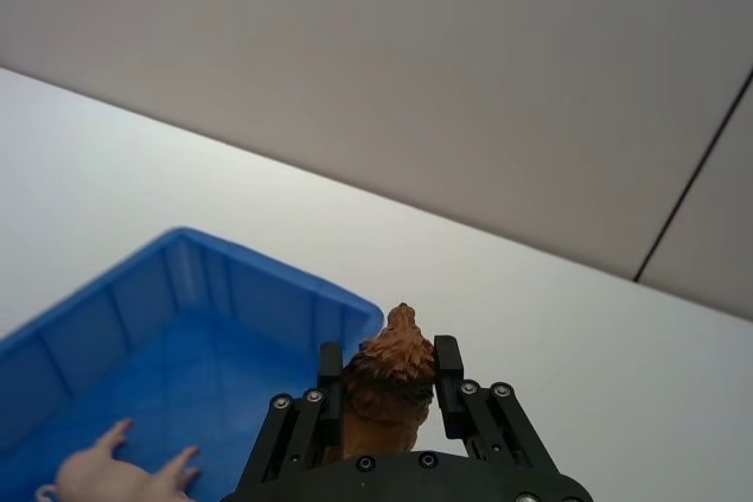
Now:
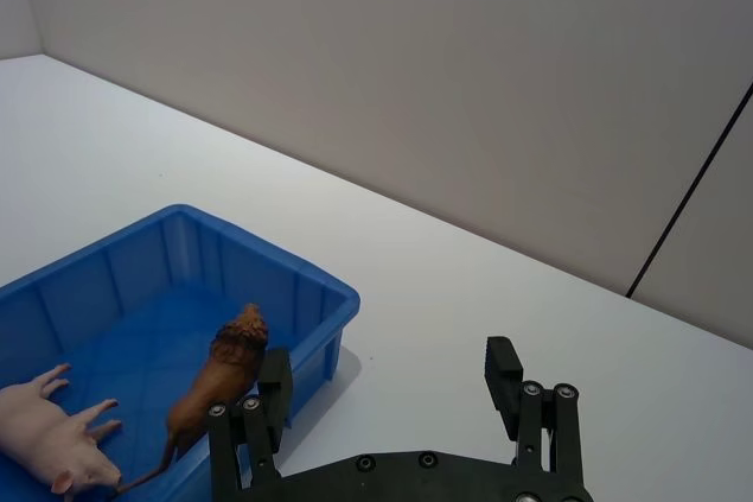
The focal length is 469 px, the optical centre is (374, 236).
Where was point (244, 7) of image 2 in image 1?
[223, 12]
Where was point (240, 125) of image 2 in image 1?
[226, 134]
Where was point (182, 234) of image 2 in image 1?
[185, 259]
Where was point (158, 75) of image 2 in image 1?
[135, 87]
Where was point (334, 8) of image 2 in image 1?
[320, 9]
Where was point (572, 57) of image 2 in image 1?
[571, 46]
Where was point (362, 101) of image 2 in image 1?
[354, 102]
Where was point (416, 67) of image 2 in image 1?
[409, 64]
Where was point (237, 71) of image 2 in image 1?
[220, 79]
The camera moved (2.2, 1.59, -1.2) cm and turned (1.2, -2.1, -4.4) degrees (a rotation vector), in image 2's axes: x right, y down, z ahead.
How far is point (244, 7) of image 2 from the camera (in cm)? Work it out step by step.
Match in image 1: (223, 12)
Lens distortion: small
Without the rotation = (223, 12) rotated by (-1.2, 2.1, 4.4) degrees = (260, 16)
Parallax in x = 260 - 244 = 16 px
Pixels from centre = 260 - 374 = -114 px
Depth = (focal length * move right - pixels from centre * move ahead) / parallax = (469 * 2.2 - (-114) * (-1.2)) / 16 = (1031.8 - 136.8) / 16 = 895 / 16 = 55.9 cm
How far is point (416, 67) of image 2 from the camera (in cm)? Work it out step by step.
Match in image 1: (409, 64)
Lens distortion: small
Without the rotation = (409, 64) rotated by (-1.2, 2.1, 4.4) degrees = (439, 78)
Parallax in x = 439 - 416 = 23 px
Pixels from centre = 439 - 374 = 65 px
Depth = (focal length * move right - pixels from centre * move ahead) / parallax = (469 * 2.2 - 65 * (-1.2)) / 23 = (1031.8 - (-78)) / 23 = 1109.8 / 23 = 48.3 cm
